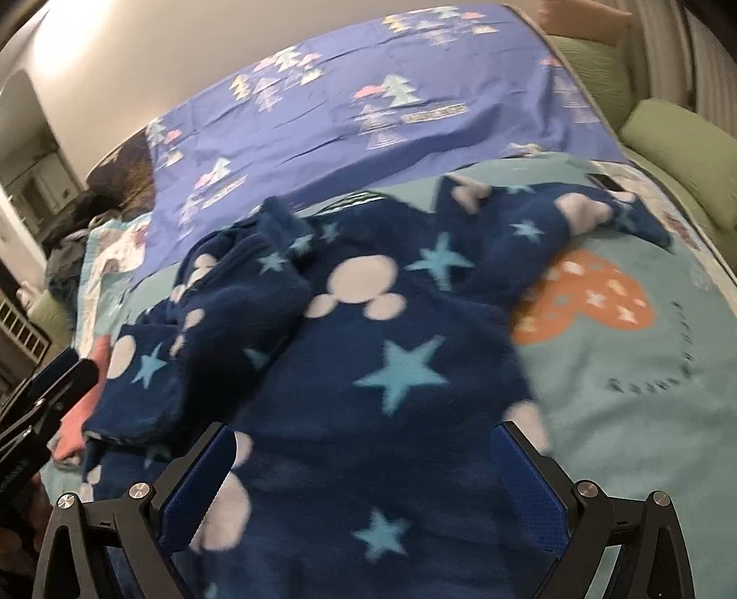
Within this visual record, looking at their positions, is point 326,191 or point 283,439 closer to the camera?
point 283,439

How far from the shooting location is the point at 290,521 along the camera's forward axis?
0.130 meters

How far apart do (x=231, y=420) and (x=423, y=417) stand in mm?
132

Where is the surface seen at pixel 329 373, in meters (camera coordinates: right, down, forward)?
(-0.026, 0.049, 0.200)

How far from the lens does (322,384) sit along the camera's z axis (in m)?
0.195

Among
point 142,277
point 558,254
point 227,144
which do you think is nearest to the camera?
point 558,254

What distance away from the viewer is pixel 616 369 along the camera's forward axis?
15.2cm

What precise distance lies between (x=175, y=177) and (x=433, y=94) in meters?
0.912

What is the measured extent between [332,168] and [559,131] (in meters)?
0.579

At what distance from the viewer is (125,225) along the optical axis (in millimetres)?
928

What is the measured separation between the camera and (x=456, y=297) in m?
0.213

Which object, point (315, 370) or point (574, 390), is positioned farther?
point (315, 370)

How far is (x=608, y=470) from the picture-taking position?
111mm

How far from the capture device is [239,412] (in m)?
0.193

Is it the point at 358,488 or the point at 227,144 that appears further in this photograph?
the point at 227,144

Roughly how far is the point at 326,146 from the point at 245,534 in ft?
2.490

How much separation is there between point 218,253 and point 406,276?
256 millimetres

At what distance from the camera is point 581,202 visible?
0.253 meters

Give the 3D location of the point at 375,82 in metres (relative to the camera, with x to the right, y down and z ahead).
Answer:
(0.021, -0.635, 0.740)

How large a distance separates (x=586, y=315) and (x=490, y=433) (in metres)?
0.127

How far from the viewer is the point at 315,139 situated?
2.350ft

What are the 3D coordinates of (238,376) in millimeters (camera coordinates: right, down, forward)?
(-95, 55, 208)

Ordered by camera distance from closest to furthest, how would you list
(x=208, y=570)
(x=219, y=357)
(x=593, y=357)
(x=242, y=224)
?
(x=208, y=570) < (x=593, y=357) < (x=219, y=357) < (x=242, y=224)
